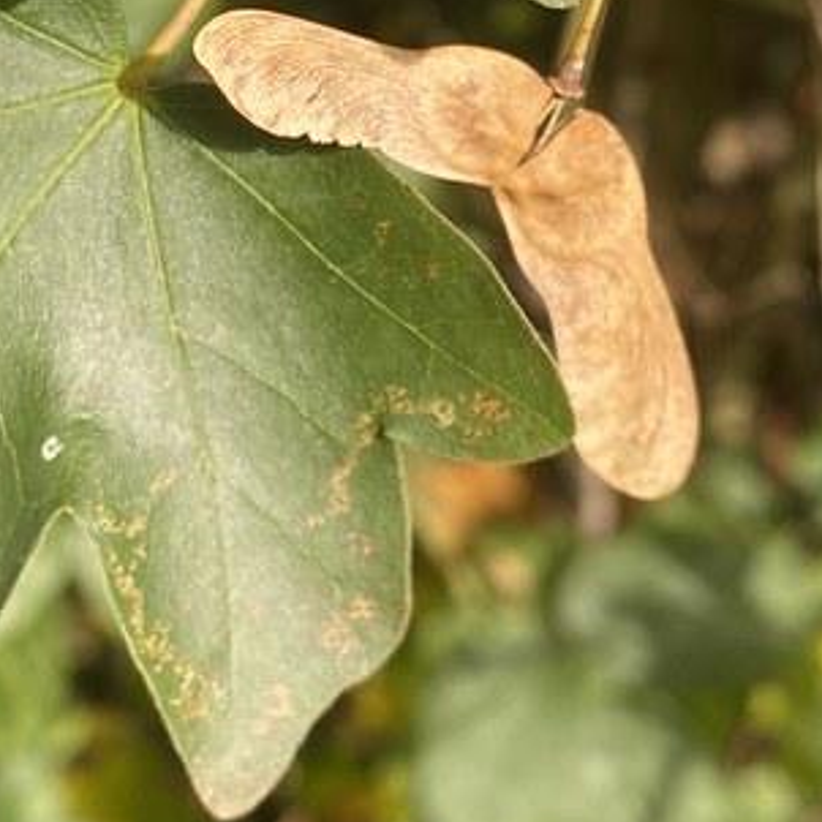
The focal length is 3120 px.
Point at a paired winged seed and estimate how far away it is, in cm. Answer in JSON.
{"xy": [534, 202], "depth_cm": 21.5}
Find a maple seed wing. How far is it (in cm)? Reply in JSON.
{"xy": [605, 306], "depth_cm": 21.5}
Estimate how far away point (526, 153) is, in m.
0.21
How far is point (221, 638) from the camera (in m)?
0.22
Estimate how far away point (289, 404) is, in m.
0.22
